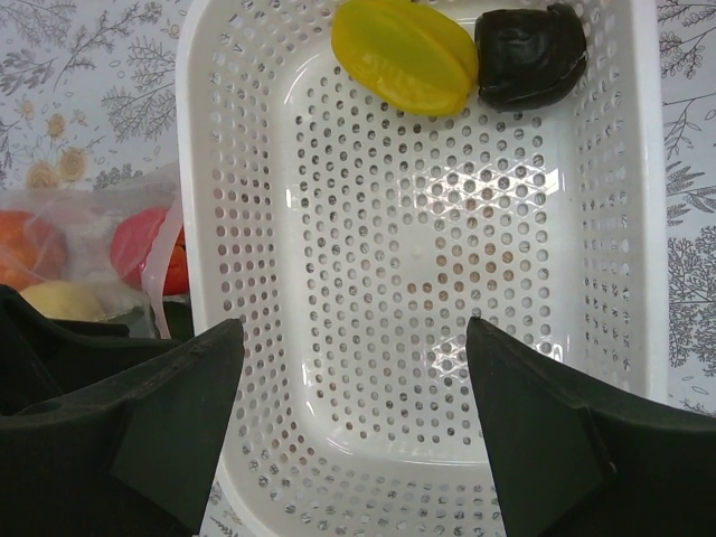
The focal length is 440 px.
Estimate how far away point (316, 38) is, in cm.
29.8
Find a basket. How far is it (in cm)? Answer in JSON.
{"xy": [425, 280], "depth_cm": 30.0}
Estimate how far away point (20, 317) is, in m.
0.167
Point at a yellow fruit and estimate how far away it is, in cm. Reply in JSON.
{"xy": [405, 56], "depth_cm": 24.5}
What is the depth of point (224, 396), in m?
0.127
